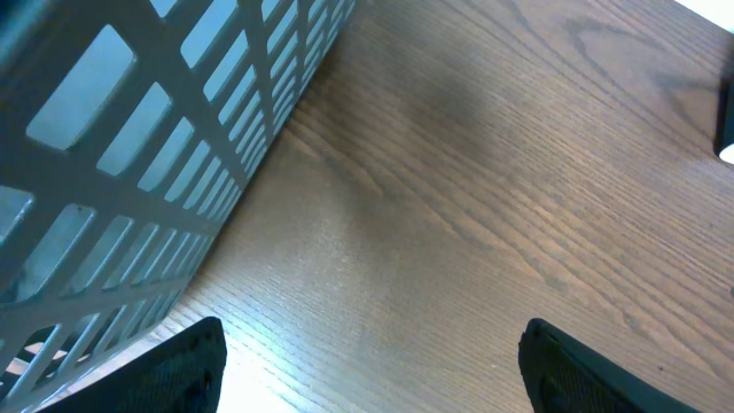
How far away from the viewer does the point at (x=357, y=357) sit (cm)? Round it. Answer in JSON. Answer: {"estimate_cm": 30}
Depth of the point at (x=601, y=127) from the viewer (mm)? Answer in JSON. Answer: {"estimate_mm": 361}
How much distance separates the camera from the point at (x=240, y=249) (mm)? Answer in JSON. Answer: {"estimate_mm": 299}
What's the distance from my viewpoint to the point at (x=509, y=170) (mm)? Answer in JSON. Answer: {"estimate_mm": 341}
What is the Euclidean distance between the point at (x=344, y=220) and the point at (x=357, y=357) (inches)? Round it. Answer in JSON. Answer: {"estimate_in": 4}
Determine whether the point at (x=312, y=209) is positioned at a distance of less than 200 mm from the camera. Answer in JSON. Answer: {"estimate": false}
